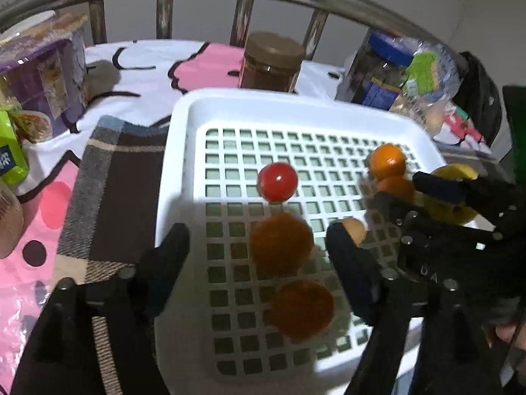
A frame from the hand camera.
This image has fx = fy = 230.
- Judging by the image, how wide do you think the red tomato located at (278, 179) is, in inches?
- About 1.1 in, judging by the image.
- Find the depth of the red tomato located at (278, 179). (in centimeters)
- Close to 16.0 cm.
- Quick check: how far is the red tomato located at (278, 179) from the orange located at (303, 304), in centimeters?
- That's roughly 8.5 cm.
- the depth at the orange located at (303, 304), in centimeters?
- Around 10.4 cm.
